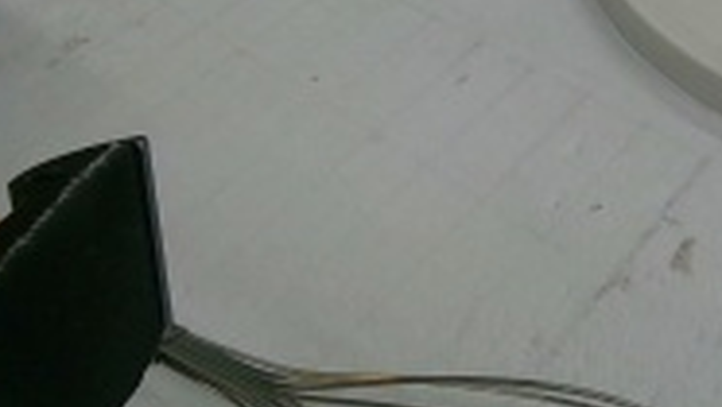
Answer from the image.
point (634, 79) camera range: 23.4cm
point (75, 67) distance from lens: 27.1cm
camera range gap point (615, 25) over point (611, 346): 6.4cm
Distance (point (615, 25), point (444, 79)): 5.7cm
sensor-to-point (471, 377) distance: 18.5cm
point (541, 199) camera range: 21.3cm
